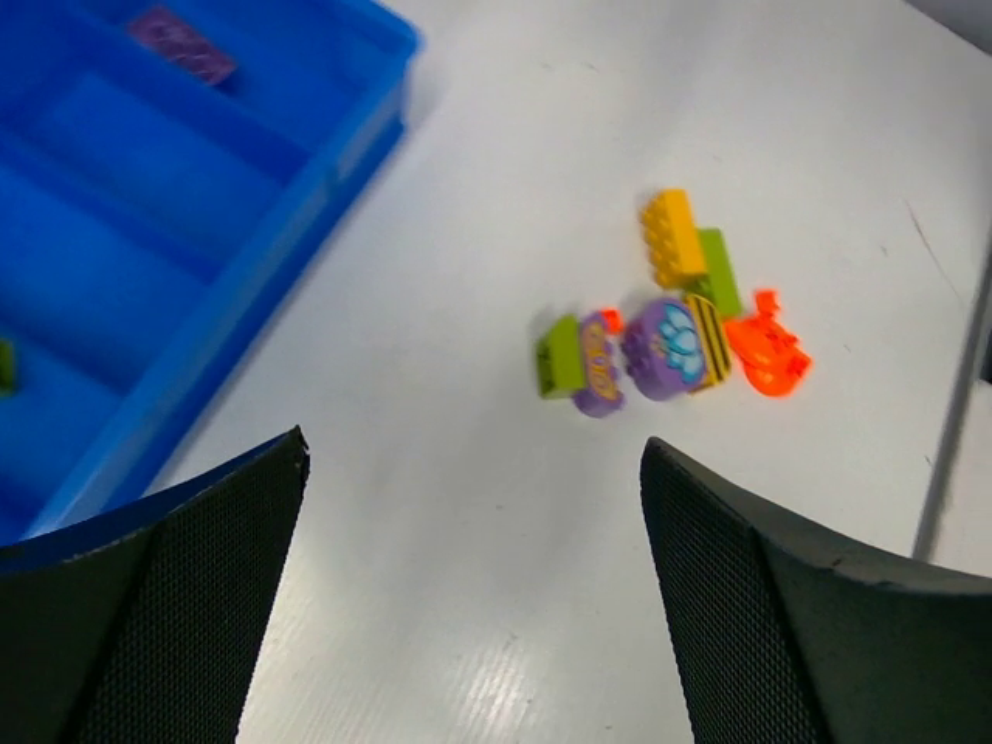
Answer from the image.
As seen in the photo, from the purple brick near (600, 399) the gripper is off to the left.
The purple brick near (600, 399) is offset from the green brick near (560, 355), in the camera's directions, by 0.02 m right, 0.03 m down and 0.00 m back.
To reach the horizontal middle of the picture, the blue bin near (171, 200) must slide right.
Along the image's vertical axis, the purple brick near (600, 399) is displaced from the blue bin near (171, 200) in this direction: down.
